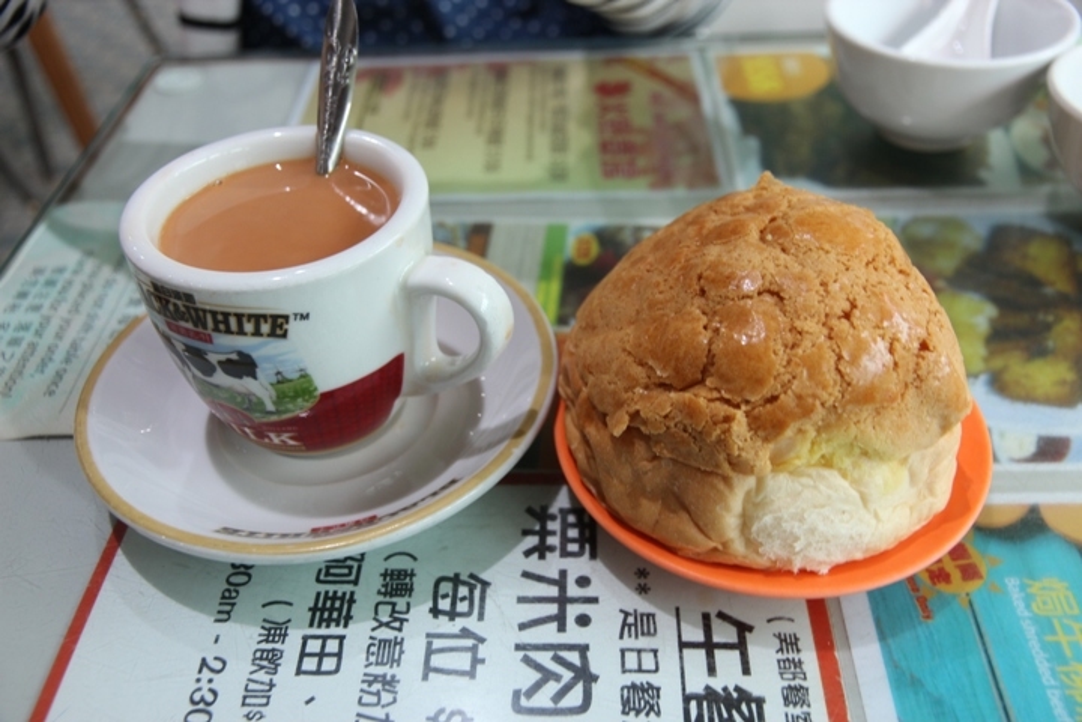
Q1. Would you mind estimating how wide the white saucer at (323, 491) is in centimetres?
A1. approx. 14.3 centimeters

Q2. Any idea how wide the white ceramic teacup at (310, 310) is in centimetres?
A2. approx. 9.4 centimeters

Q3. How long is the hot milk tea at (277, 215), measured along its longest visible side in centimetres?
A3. approx. 7.1 centimeters

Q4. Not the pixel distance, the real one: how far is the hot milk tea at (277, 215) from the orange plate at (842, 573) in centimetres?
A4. approx. 19.1 centimeters

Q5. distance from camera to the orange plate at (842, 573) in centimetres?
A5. approx. 30.9 centimeters

